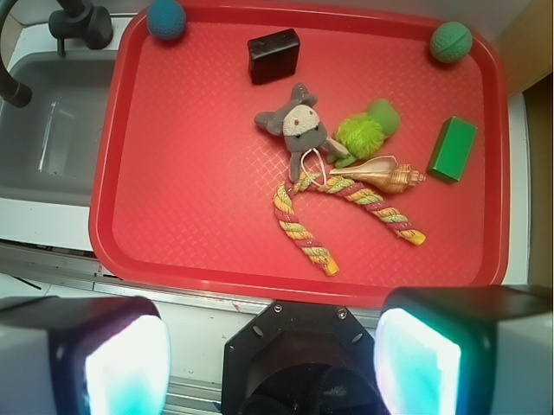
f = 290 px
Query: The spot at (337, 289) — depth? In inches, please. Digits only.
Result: 10.9
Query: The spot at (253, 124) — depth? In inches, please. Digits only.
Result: 12.0
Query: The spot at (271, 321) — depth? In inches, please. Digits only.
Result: 10.6
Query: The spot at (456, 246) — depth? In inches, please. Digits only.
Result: 11.4
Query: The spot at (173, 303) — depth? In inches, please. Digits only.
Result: 11.6
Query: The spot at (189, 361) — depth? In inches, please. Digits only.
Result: 11.5
